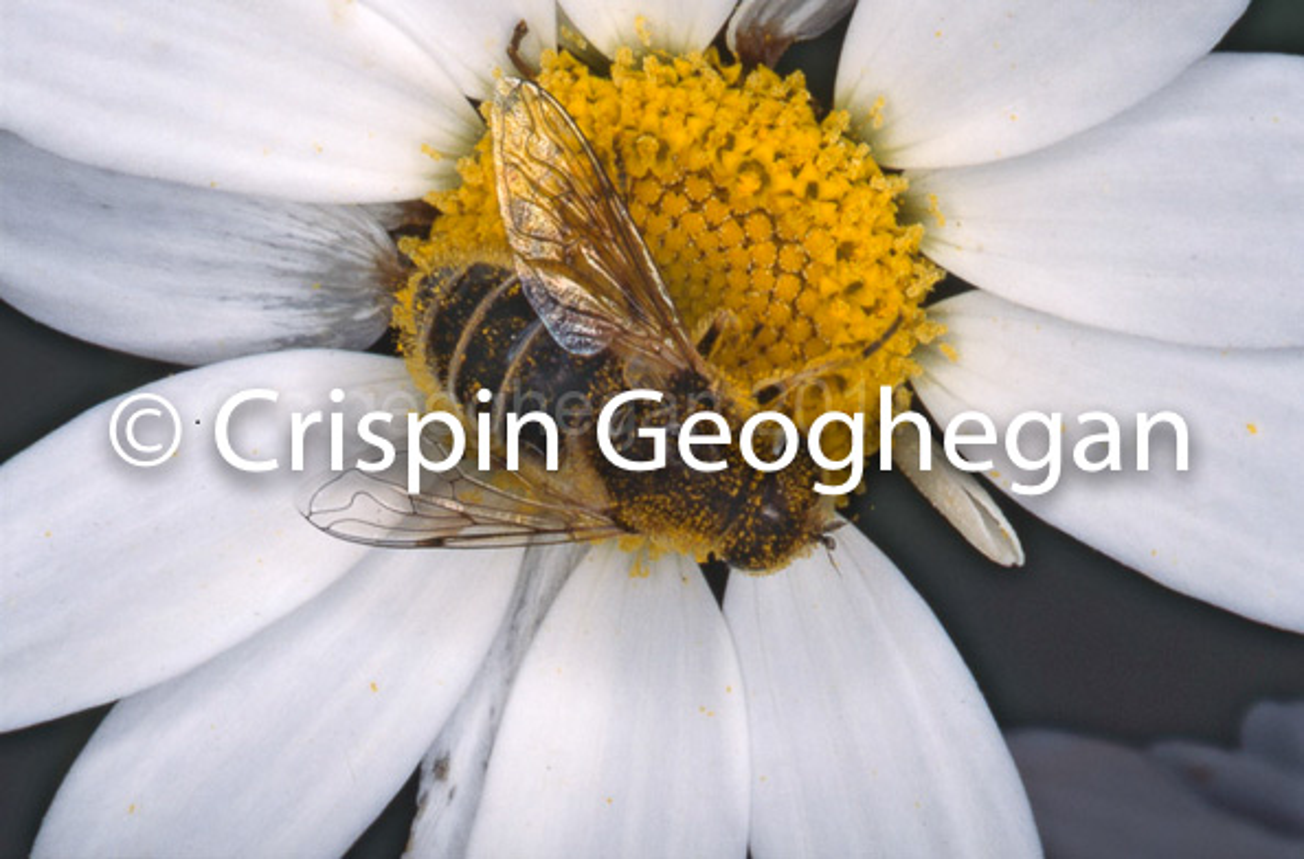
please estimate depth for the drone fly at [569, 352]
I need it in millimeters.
71
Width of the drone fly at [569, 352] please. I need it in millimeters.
12
